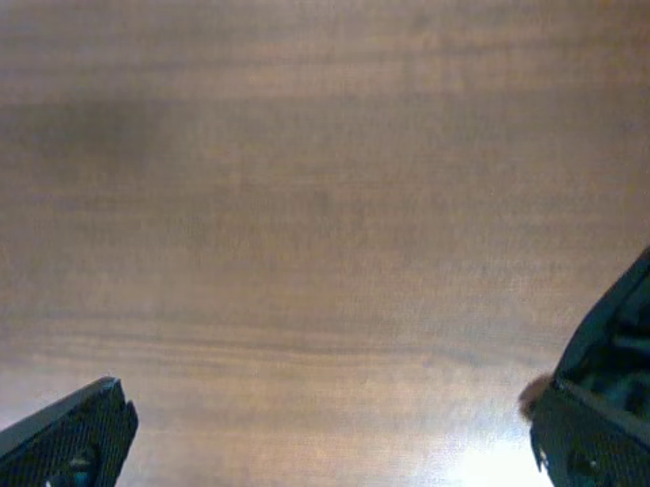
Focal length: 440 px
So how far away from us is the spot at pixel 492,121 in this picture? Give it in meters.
0.441 m
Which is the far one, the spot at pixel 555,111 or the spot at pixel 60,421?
the spot at pixel 555,111
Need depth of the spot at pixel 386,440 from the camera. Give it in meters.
0.393 m
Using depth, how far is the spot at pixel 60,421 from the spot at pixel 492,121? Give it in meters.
0.452 m
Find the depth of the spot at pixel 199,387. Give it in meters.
0.413 m
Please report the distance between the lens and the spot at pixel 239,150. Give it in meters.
0.453 m
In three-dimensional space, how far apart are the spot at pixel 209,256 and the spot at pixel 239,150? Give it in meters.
0.113 m
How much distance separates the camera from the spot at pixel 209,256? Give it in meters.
0.435 m
